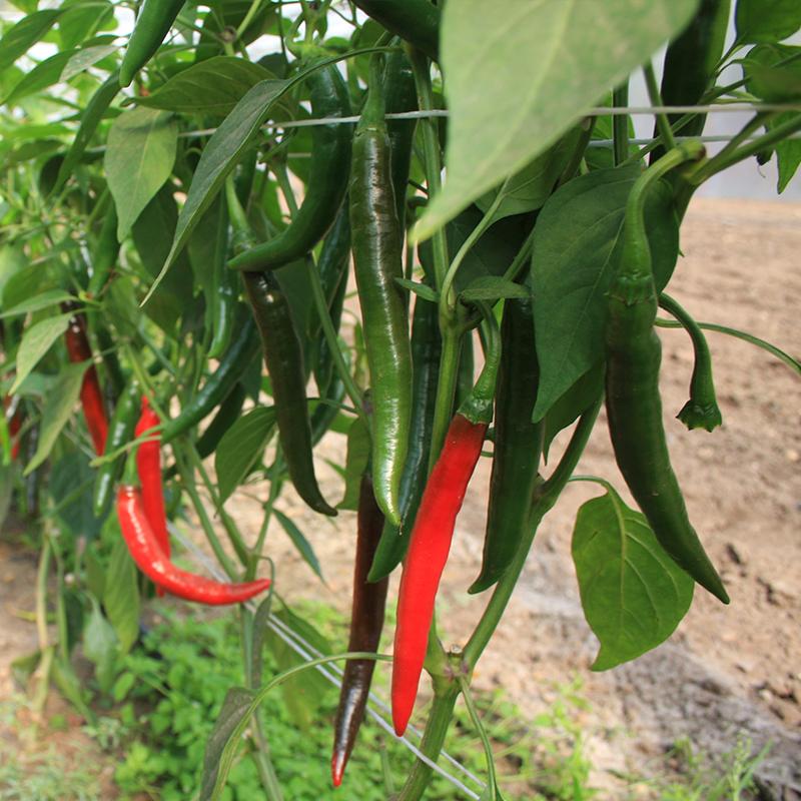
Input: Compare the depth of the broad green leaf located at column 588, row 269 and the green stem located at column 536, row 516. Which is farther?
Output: The green stem
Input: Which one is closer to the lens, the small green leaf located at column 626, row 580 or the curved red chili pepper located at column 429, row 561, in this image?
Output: The curved red chili pepper
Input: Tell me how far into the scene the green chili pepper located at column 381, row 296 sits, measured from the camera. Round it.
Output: Approximately 55 centimetres
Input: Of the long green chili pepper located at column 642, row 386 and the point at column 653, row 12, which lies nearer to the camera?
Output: The point at column 653, row 12
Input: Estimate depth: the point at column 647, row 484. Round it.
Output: Approximately 51 centimetres
